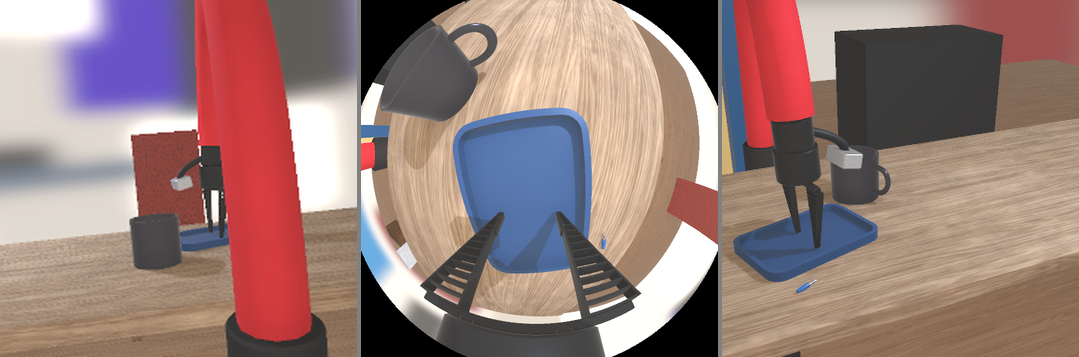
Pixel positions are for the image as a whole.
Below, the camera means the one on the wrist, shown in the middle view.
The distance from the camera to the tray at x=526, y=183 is 0.120 metres.
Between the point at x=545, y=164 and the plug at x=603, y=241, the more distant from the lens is the plug at x=603, y=241.
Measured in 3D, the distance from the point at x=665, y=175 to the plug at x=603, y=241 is 2.035 metres.
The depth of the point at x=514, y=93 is 0.102 metres.
